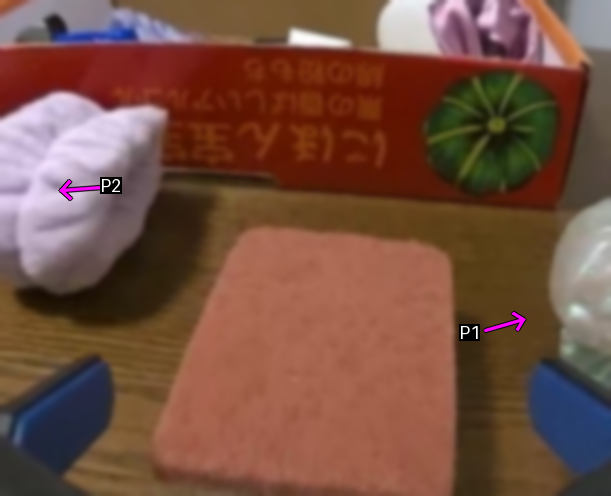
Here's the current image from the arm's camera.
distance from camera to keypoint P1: 9 inches
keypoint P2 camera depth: 8 inches
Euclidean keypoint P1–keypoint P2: 7 inches
